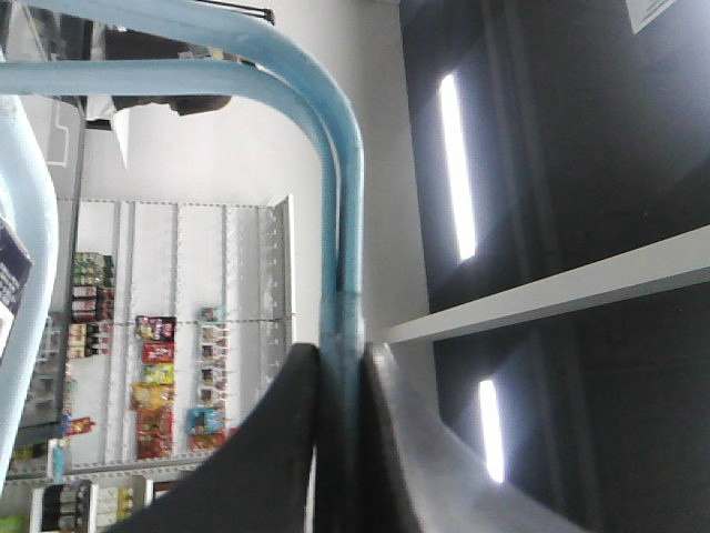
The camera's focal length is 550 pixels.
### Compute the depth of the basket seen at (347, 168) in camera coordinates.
Approx. 11.9 centimetres

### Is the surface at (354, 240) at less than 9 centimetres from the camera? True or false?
False

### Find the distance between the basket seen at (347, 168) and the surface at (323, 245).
Approx. 2.1 centimetres

